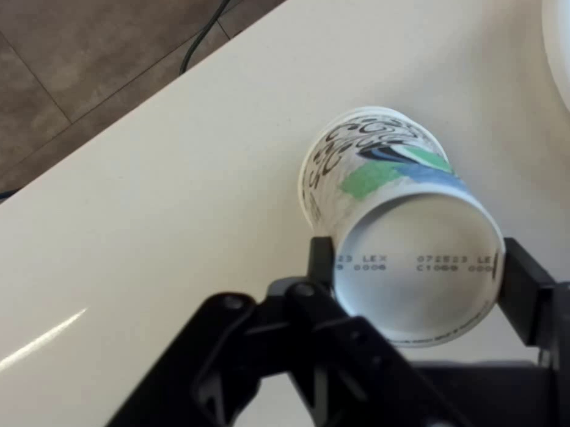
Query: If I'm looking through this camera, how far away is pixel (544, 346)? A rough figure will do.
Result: Around 12 centimetres
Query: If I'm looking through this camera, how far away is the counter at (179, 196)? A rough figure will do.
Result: Around 31 centimetres
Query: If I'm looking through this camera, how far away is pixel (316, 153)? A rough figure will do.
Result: Around 24 centimetres
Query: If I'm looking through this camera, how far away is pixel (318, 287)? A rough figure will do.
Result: Around 12 centimetres
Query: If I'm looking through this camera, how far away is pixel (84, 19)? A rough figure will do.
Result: Around 119 centimetres
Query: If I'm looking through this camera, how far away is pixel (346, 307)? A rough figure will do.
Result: Around 16 centimetres
